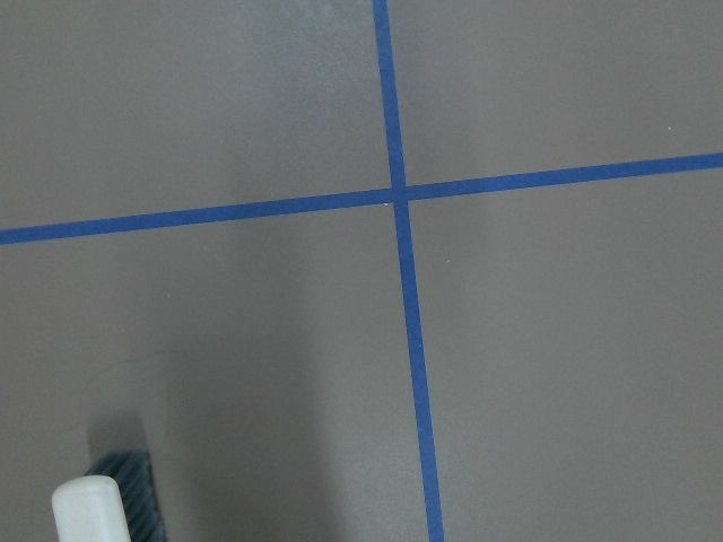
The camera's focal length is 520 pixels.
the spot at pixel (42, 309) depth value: 348 mm
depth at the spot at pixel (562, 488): 343 mm
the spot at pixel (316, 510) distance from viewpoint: 343 mm
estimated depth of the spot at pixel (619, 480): 343 mm
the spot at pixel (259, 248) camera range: 349 mm
